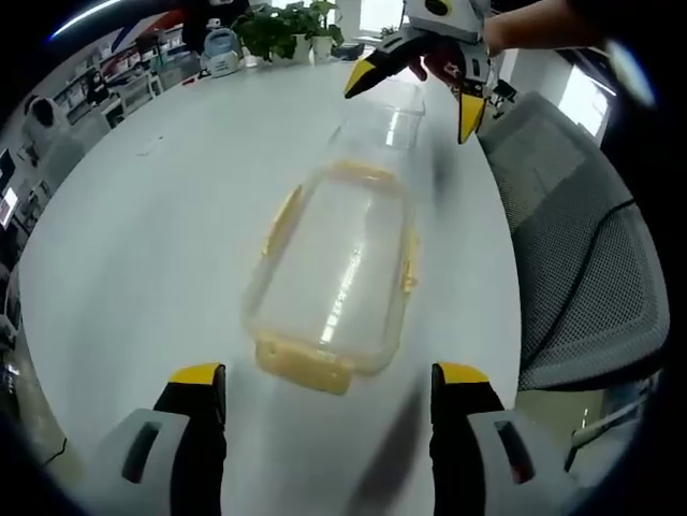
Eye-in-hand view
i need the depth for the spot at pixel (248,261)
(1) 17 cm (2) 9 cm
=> 1
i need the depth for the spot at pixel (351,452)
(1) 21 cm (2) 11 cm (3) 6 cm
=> 2
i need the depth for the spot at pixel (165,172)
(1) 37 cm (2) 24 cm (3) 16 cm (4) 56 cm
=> 2
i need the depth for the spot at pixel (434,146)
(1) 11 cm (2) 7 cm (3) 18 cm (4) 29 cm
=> 4
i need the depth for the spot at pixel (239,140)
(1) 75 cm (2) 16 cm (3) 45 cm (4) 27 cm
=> 4
